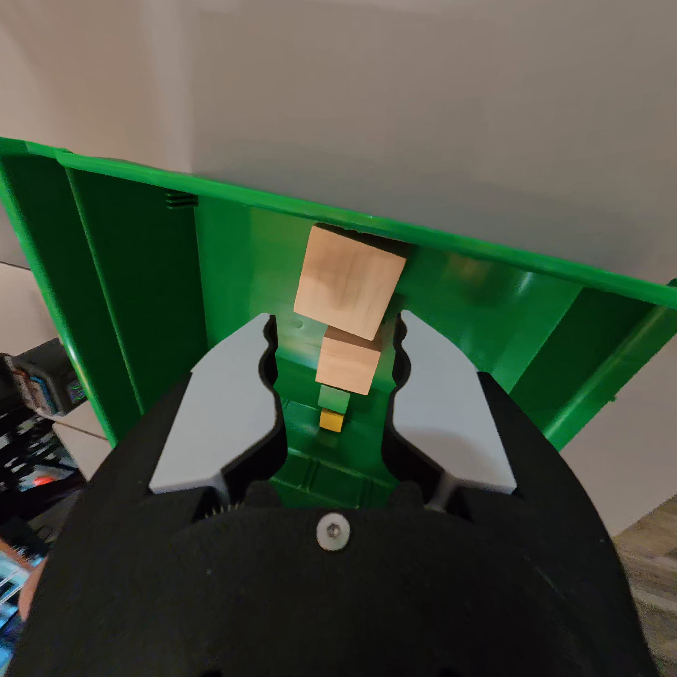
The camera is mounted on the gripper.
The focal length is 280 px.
The camera is separated from the large plain wooden cube located at 346,282 by 152 mm.
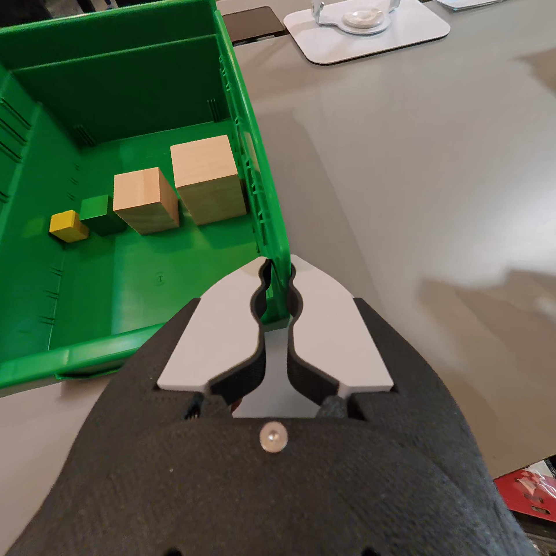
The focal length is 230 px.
The camera is separated from point 53,292 by 202 mm.
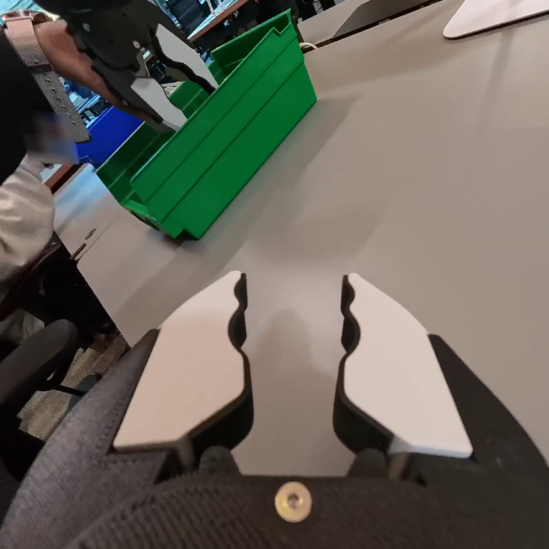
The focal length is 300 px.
The camera is separated from point 305,239 by 278 mm.
